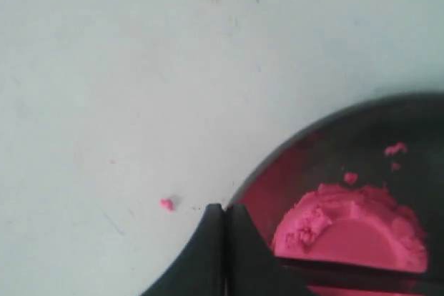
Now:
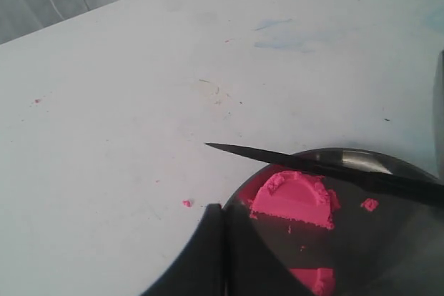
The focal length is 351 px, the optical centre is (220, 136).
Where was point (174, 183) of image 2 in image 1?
[144, 166]
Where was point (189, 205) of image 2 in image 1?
[172, 208]
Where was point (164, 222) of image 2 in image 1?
[130, 238]
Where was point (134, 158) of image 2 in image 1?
[72, 119]
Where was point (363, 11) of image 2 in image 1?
out of view
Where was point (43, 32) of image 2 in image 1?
out of view
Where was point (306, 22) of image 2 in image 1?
out of view
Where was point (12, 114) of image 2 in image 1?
out of view
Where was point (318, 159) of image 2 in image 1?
[403, 120]
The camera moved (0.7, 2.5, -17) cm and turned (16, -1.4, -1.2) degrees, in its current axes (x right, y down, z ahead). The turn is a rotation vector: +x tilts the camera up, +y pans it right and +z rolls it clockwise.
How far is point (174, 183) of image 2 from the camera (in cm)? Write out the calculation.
In image 1: (144, 166)
Lens distortion: small
With the camera's turn undone = (144, 166) rotated by (-16, 1.4, 1.2) degrees = (147, 268)
Shift in y = 268 - 183 = 85 px
Pixels from centre = 268 - 136 = 132 px
Depth = (focal length * move down - pixels from centre * move ahead) / shift = (351 * 2.5 - 132 * (-17)) / 85 = (877.5 - (-2244)) / 85 = 3121.5 / 85 = 36.7 cm
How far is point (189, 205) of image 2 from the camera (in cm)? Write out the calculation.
In image 1: (172, 208)
Lens distortion: small
With the camera's turn undone = (172, 208) rotated by (-16, 1.4, 1.2) degrees = (173, 318)
Shift in y = 318 - 205 = 113 px
Pixels from centre = 318 - 136 = 182 px
Depth = (focal length * move down - pixels from centre * move ahead) / shift = (351 * 2.5 - 182 * (-17)) / 113 = (877.5 - (-3094)) / 113 = 3971.5 / 113 = 35.1 cm
